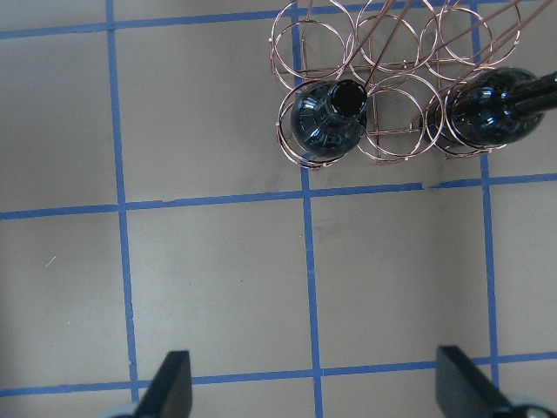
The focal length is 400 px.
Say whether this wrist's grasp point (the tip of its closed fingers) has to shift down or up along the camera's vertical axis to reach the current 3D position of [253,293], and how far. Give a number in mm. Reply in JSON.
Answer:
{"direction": "down", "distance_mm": 57}

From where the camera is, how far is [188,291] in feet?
1.762

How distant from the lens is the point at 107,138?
1.745ft

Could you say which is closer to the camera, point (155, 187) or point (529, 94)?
point (529, 94)

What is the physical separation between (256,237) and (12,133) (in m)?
0.352

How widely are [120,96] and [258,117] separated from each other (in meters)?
0.185

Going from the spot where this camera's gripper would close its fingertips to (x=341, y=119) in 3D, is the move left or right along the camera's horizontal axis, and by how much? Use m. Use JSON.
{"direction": "right", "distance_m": 0.030}

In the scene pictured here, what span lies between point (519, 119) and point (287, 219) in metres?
0.289

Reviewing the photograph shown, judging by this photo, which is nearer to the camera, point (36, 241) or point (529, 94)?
point (529, 94)

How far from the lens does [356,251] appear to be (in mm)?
536

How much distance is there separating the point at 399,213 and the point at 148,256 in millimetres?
338

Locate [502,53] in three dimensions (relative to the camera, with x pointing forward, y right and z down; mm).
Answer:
(532, 290, -203)

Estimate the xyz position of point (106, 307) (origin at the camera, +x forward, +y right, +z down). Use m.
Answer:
(0.537, -0.237, 0.136)

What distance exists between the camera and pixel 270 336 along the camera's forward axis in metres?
0.538

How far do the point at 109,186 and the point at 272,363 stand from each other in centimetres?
32.1

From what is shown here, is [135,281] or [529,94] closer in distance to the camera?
[529,94]

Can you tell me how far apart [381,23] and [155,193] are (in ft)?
1.230

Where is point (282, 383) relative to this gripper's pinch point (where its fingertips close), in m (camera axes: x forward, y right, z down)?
(0.380, -0.013, 0.178)

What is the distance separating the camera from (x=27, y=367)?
53.9 cm

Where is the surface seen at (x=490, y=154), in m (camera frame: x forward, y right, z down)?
(0.533, 0.274, -0.069)

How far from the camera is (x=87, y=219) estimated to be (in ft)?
1.753

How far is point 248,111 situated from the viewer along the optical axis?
53.2 cm

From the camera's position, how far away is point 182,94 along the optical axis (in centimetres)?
53.1

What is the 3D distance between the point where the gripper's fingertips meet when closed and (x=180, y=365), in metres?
0.053

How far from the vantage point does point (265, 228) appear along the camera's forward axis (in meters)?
0.535
